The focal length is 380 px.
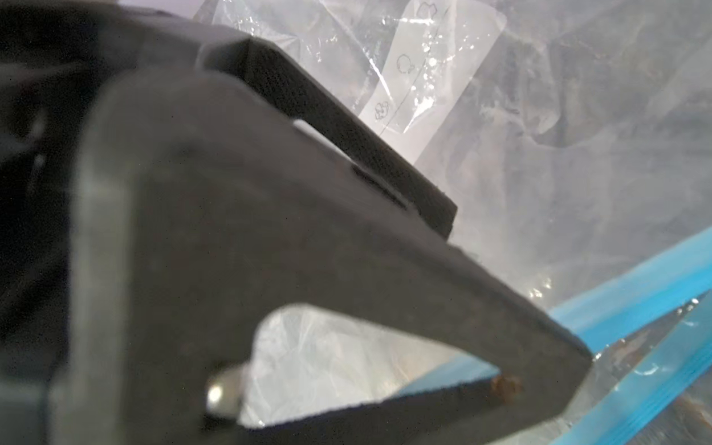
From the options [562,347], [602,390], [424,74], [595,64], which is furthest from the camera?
[424,74]

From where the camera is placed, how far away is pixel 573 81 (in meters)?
0.17

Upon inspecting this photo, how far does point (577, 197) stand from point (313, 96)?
0.404 ft

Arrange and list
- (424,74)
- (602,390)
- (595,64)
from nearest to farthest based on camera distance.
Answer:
1. (602,390)
2. (595,64)
3. (424,74)

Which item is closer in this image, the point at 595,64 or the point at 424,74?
the point at 595,64

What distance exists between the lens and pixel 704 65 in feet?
0.48

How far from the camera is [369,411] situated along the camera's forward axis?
0.07 metres

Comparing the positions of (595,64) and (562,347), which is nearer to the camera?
(562,347)

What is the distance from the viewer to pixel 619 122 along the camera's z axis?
0.16m

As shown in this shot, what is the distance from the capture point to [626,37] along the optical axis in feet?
0.54

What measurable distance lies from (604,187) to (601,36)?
0.07 metres

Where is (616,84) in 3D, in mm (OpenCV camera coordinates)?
(117, -58, 164)

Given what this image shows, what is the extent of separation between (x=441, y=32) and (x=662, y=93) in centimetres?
11.8

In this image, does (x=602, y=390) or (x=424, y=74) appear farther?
(x=424, y=74)

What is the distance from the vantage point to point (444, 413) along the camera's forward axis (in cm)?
6.8

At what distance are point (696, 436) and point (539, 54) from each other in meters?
0.16

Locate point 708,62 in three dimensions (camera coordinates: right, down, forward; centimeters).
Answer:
(14.3, -6.1, 14.5)

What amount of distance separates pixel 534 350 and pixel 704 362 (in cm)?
11.1

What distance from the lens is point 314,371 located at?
22.2cm

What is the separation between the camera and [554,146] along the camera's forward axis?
6.81 inches

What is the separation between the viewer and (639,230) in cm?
14.7

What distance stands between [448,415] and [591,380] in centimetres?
11.3

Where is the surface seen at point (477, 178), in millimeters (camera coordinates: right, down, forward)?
(62, -21, 191)
